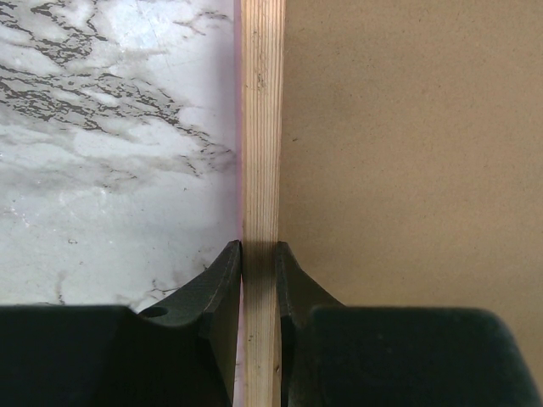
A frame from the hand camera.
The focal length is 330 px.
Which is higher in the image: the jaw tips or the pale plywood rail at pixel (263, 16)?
the pale plywood rail at pixel (263, 16)
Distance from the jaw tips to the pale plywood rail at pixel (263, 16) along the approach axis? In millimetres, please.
47 mm
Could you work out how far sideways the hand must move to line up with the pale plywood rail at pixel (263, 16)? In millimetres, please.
3 mm to the right
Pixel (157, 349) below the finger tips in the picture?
yes
